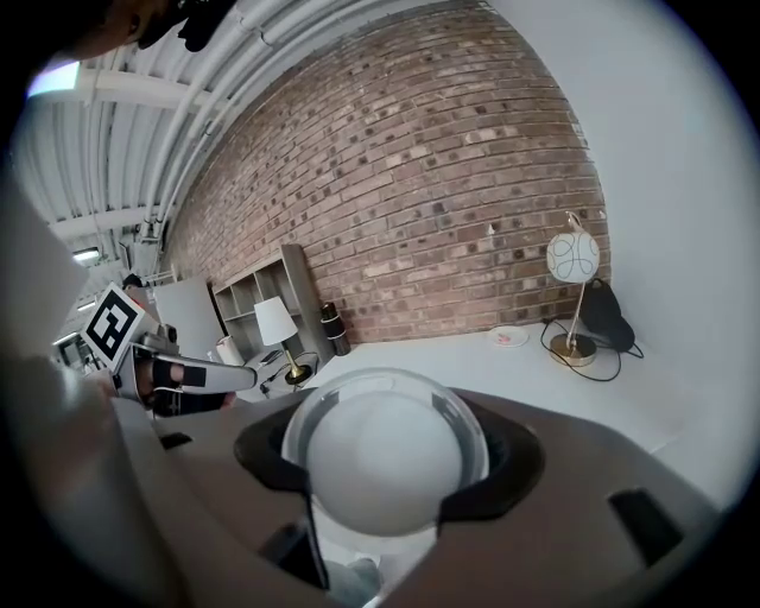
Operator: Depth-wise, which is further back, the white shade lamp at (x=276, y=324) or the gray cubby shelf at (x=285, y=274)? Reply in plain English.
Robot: Between the gray cubby shelf at (x=285, y=274) and the white shade lamp at (x=276, y=324), the one that lies farther from the camera is the gray cubby shelf.
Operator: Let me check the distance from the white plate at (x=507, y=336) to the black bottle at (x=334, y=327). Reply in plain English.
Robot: The real-world distance between the white plate at (x=507, y=336) and the black bottle at (x=334, y=327) is approximately 72.0 centimeters.
